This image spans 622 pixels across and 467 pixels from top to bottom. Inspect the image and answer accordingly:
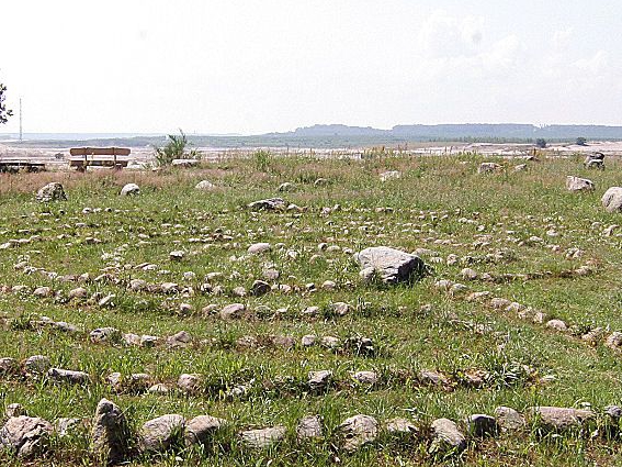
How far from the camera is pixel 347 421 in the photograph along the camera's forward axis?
5.11 metres

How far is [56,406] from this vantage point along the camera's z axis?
17.4 feet

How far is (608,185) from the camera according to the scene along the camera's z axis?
20.3m

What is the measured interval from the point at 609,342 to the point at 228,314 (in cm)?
364

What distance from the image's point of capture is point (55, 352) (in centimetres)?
653

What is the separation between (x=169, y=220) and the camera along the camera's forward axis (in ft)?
46.5

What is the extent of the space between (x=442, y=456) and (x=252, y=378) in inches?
67.6

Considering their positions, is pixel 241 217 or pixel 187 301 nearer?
pixel 187 301

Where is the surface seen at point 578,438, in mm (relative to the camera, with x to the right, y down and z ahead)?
(1697, 1305, 5134)

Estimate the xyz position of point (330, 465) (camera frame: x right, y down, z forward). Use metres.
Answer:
(0.11, 1.38, 4.71)

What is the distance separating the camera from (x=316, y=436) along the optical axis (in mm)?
4944

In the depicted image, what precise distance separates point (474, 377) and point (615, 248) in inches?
262

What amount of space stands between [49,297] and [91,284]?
2.17 feet

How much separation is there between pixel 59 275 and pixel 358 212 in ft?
23.5

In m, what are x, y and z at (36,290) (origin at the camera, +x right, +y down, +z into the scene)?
(-3.16, 0.66, 8.72)

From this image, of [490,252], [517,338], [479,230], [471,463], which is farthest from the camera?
[479,230]

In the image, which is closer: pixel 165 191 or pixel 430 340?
pixel 430 340

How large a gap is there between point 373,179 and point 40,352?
1533cm

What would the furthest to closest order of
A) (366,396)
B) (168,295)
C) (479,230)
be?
(479,230) > (168,295) > (366,396)

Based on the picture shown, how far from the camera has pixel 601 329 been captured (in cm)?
768

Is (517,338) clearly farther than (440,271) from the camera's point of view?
No

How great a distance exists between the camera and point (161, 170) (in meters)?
22.0

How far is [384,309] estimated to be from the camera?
823 centimetres
